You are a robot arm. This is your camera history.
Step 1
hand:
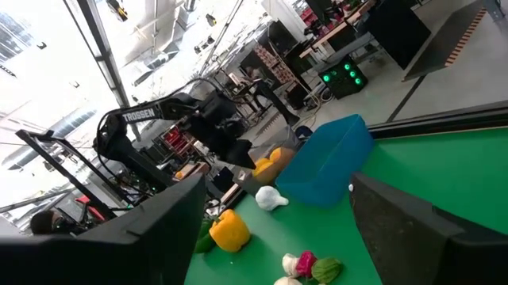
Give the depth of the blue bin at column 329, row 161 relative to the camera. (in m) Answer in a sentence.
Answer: The distance between the lens and the blue bin at column 329, row 161 is 0.43 m.
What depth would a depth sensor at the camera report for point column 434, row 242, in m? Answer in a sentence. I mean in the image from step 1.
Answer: Seen from the camera, point column 434, row 242 lies at a depth of 0.06 m.
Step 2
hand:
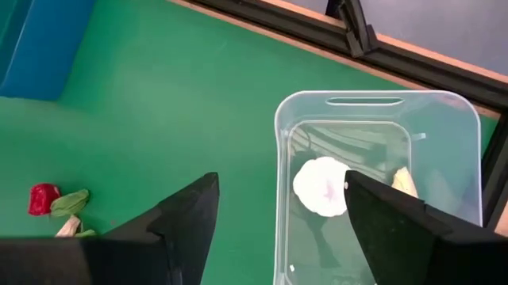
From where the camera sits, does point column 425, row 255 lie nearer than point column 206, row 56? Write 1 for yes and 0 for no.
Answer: 1
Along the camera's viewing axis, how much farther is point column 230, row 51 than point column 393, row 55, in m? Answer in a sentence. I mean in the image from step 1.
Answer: Along the optical axis, point column 230, row 51 is offset behind point column 393, row 55 by 1.73 m.
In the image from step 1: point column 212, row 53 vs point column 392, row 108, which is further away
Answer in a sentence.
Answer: Of point column 212, row 53 and point column 392, row 108, the one with the larger depth is point column 212, row 53.
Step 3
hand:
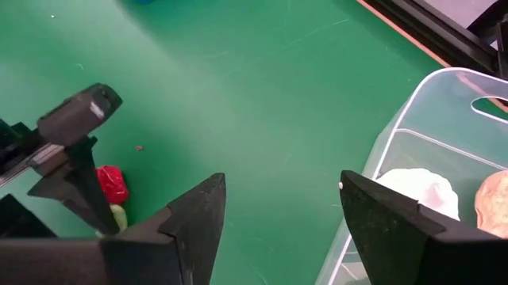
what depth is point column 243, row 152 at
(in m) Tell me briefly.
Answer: The camera depth at point column 243, row 152 is 0.23 m.
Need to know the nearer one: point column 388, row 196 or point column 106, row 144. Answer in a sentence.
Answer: In this photo, of point column 388, row 196 and point column 106, row 144, the one closer to the camera is point column 388, row 196.
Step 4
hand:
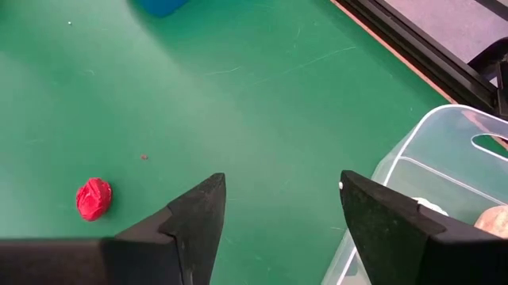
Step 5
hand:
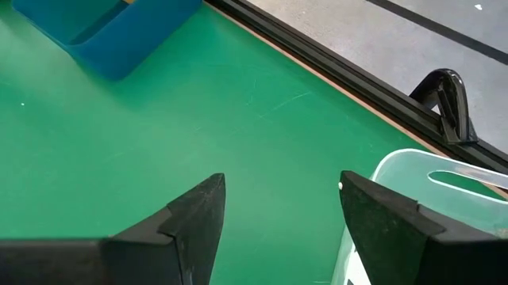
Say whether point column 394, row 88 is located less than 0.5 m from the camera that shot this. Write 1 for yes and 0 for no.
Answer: 1
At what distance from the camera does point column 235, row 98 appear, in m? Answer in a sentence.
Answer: The camera sees point column 235, row 98 at a depth of 0.28 m.
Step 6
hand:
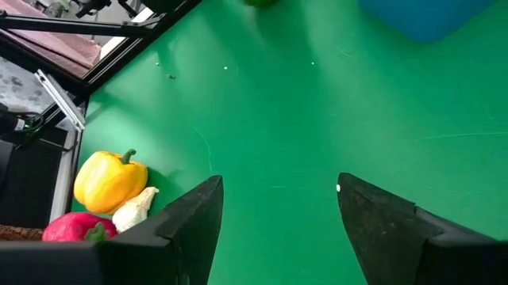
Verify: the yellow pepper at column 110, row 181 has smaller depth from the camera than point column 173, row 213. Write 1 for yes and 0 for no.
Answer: 0
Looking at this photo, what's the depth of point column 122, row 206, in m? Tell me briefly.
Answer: The camera depth at point column 122, row 206 is 0.33 m.
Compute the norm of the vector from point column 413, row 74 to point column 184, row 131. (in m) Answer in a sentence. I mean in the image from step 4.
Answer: Taking depth into account, point column 413, row 74 and point column 184, row 131 are 0.23 m apart.
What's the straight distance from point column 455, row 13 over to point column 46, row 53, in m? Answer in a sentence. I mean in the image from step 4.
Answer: In the real scene, point column 455, row 13 and point column 46, row 53 are separated by 0.45 m, point to point.
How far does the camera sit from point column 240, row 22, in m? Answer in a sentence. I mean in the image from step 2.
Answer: Point column 240, row 22 lies at roughly 0.28 m from the camera.
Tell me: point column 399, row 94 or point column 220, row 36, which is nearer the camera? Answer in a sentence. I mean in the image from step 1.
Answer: Point column 399, row 94 and point column 220, row 36 differ in depth, and the closer of them is point column 399, row 94.
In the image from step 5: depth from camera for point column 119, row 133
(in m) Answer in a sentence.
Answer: The camera sees point column 119, row 133 at a depth of 0.27 m.
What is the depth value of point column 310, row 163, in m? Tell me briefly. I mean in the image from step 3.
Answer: Point column 310, row 163 is at a depth of 0.22 m.
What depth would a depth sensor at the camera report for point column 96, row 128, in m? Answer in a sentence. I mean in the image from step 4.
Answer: The distance from the camera to point column 96, row 128 comes out to 0.26 m.
